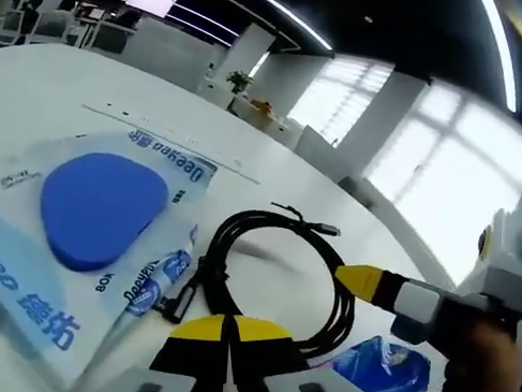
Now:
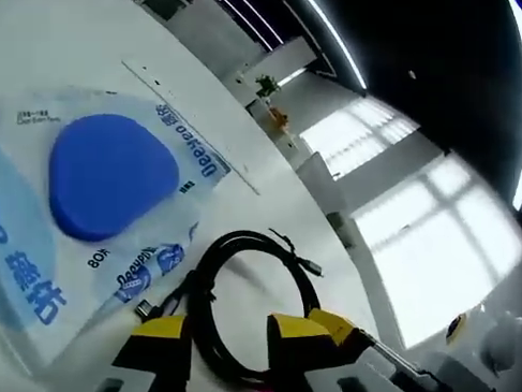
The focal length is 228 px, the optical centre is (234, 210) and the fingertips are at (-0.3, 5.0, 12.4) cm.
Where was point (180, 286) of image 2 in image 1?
[194, 275]
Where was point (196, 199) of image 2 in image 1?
[191, 204]
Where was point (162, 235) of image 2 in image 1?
[163, 246]
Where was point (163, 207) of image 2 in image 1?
[159, 221]
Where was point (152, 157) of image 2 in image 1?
[136, 179]
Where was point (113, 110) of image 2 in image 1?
[87, 150]
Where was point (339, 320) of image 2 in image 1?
[366, 268]
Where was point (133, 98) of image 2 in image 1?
[103, 134]
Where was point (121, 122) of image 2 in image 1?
[98, 159]
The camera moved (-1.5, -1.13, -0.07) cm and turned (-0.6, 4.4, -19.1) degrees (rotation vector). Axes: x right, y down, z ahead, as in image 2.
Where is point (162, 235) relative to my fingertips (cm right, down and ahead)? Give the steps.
In image 1: (163, 246)
Lens distortion: small
Corrected for the turn = (163, 246) rotated by (0.6, -4.4, 19.1) degrees = (136, 216)
Parallax in x = 136 - 162 = -26 px
Pixels from centre = 136 - 234 = -98 px
Depth = (focal length * move right - pixels from centre * move ahead) / parallax = (228 * (-1.5) - (-98) * (-0.07)) / (-26) = (-342 - 6.86) / (-26) = -348.86 / (-26) = 13.4 cm
Right of the camera ~ -4.4 cm
Down from the camera ~ 1.5 cm
From the fingertips = (right, down, depth) - fingertips = (-4.4, 1.5, 13.4) - (-0.3, 5.0, 12.4) = (-4.1, -3.5, 1.0) cm
If I closed now, would that point be between the fingertips? no
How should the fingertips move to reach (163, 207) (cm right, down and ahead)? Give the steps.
In image 1: (159, 221)
Lens distortion: small
Corrected for the turn = (159, 221) rotated by (0.6, -4.4, 19.1) degrees = (140, 190)
Parallax in x = 140 - 163 = -23 px
Pixels from centre = 140 - 234 = -94 px
Depth = (focal length * move right - pixels from centre * move ahead) / parallax = (228 * (-1.5) - (-94) * (-0.07)) / (-23) = (-342 - 6.58) / (-23) = -348.58 / (-23) = 15.2 cm
Right of the camera ~ -4.9 cm
Down from the camera ~ -0.2 cm
From the fingertips = (right, down, depth) - fingertips = (-4.9, -0.2, 15.2) - (-0.3, 5.0, 12.4) = (-4.6, -5.2, 2.8) cm
If I closed now, would that point be between the fingertips? no
